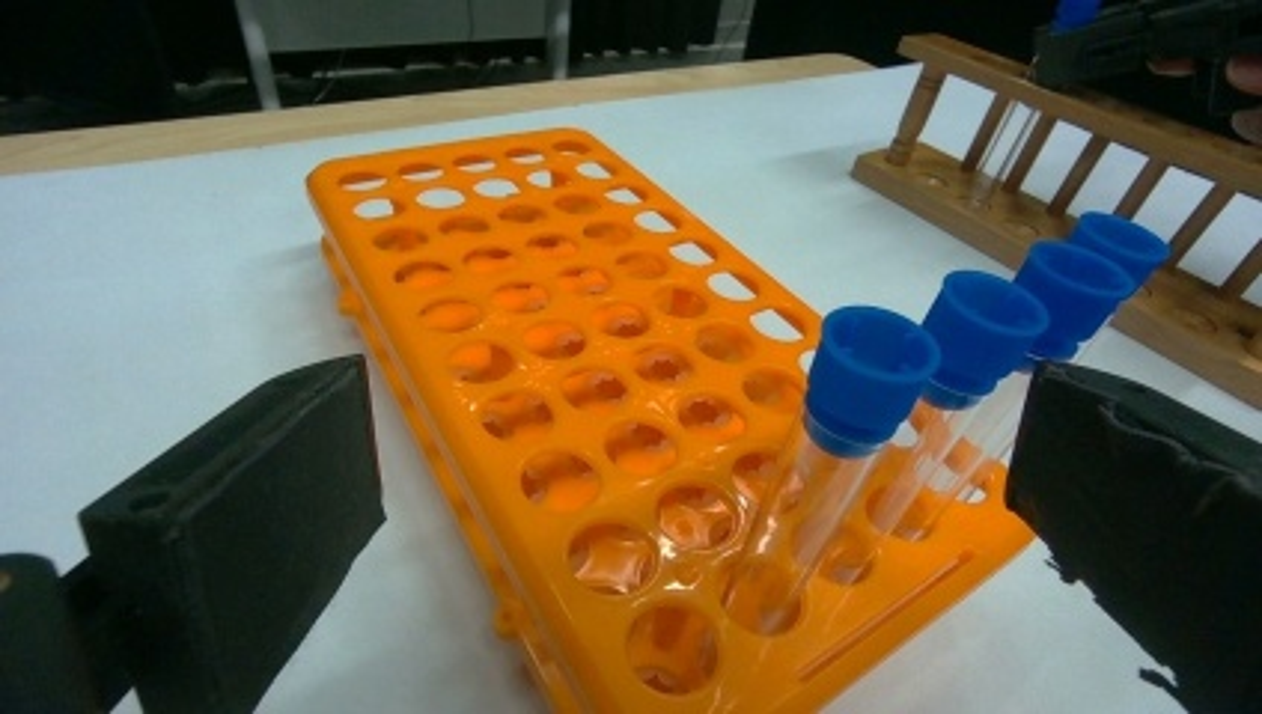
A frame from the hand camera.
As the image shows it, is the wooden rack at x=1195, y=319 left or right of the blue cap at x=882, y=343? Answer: right
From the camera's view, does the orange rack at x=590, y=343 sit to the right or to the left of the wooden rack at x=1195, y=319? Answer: left
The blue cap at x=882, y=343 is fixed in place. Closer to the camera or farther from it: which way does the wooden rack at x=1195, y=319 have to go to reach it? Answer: closer
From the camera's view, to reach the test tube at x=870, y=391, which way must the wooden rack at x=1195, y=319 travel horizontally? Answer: left
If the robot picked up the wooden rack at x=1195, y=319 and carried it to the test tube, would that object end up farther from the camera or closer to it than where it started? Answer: closer
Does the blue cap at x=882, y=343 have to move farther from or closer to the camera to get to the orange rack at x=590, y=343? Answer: farther
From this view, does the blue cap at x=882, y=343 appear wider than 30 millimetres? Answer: no
